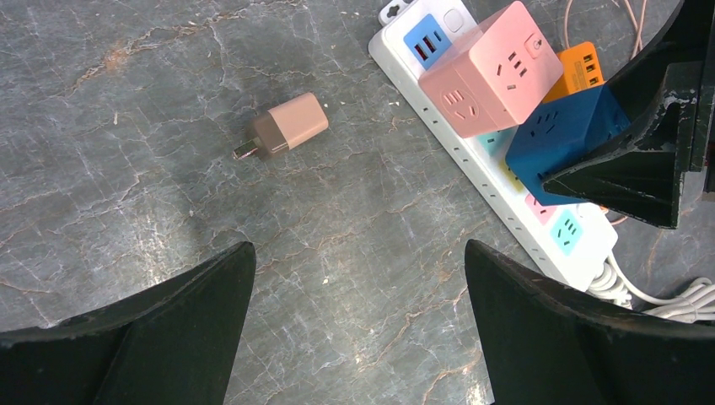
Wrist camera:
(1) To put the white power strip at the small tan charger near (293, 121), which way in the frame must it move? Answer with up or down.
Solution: up
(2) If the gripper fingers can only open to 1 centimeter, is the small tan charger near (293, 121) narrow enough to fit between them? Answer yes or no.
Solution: no
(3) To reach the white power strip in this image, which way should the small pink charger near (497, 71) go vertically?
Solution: down
